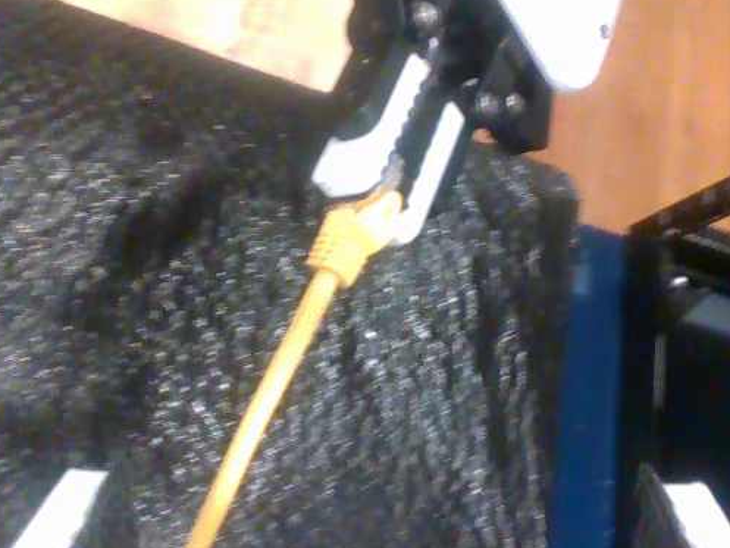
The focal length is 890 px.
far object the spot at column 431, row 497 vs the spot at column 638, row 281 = spot at column 638, row 281
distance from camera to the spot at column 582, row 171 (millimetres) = 1548
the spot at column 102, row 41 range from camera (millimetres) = 513
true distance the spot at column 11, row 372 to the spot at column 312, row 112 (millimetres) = 229
